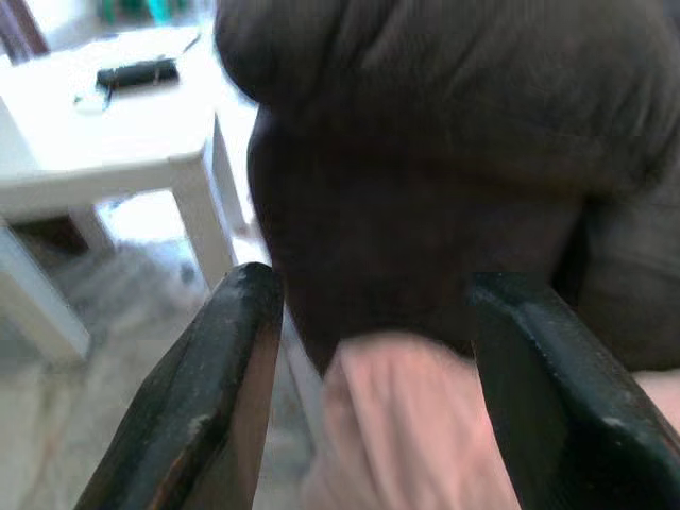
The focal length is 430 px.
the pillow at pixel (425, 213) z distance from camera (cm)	28.5
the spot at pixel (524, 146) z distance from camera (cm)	20.4
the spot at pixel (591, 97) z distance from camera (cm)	19.3
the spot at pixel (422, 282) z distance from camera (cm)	33.1
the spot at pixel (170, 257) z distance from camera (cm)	91.4
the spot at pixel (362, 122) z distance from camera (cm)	20.5
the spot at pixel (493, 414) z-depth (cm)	8.6
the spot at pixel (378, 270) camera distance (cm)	32.4
